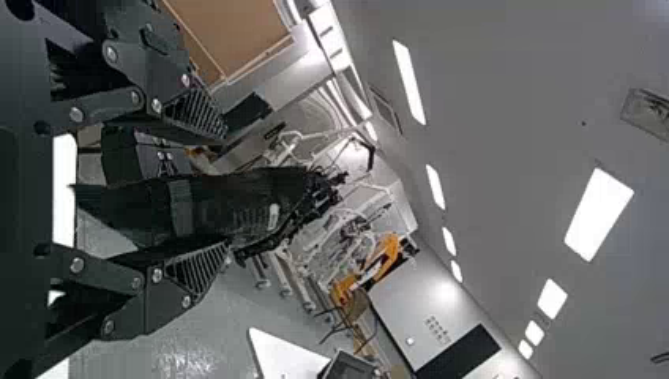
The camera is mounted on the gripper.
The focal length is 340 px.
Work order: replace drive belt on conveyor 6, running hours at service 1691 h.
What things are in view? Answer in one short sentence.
There are black gripper jaws, a dark object between them, white frames, an orange piece of equipment, a brown board and ceiling lights.

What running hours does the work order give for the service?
1691 h

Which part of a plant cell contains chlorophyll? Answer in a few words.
The chloroplast

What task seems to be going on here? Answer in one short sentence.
A gripper seems to be holding a dark object up in a lab-like room.

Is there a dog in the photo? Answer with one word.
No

Can you estimate how far point (504,179) is from the spot near (220,207)? Tell me briefly.
Straight line: 4.02 m.

